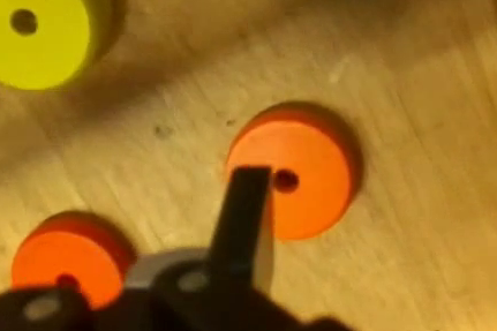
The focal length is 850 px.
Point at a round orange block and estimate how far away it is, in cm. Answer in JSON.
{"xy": [291, 140], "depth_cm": 22.9}
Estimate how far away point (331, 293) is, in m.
0.25
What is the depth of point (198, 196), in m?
0.25
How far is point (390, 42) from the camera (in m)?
0.23
